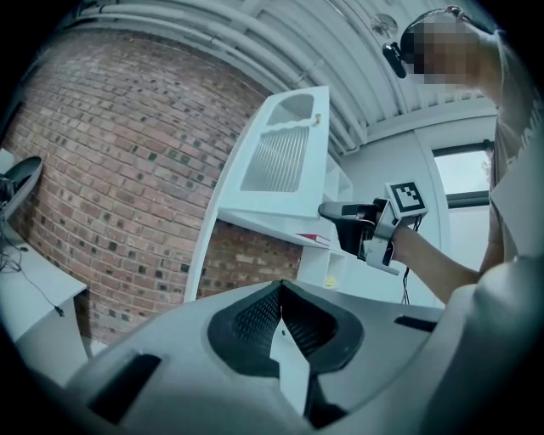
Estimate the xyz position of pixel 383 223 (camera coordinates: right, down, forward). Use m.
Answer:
(0.161, 0.010, 0.161)

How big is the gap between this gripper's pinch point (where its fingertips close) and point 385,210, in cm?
18.0

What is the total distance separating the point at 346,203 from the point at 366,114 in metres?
1.879

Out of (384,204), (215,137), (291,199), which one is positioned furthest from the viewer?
(215,137)

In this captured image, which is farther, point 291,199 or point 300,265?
point 300,265

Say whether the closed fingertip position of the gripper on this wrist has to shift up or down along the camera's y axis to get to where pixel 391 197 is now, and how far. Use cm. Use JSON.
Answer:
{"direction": "up", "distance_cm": 8.4}

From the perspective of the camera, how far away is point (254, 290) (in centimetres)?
8.9

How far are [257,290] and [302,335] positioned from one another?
0.156 feet

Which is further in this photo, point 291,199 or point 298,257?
point 298,257

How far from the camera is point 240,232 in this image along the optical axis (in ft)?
2.425

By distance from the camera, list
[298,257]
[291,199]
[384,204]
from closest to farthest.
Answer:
1. [384,204]
2. [291,199]
3. [298,257]

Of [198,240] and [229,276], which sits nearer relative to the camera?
[198,240]

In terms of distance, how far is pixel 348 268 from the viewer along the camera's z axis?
112.3cm

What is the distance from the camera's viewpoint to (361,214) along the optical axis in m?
0.202

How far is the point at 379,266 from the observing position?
6.44 inches

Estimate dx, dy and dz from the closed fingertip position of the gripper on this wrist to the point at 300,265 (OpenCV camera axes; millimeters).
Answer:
(168, 303, 794)

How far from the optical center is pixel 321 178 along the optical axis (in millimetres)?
278

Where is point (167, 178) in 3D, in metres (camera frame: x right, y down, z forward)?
(-0.541, -0.190, 0.510)

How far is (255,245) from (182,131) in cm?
80.4

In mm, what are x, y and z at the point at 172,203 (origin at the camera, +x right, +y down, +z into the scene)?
(-509, -67, 526)

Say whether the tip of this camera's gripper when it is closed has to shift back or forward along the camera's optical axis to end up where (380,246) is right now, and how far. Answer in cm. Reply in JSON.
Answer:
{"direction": "forward", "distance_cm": 6.0}

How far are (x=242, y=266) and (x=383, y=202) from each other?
2.442 feet

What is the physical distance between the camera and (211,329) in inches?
1.75

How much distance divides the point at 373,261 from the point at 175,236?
73.9 centimetres

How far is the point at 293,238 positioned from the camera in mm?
651

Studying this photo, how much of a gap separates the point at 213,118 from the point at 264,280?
3.668 ft

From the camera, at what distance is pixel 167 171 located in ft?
1.671
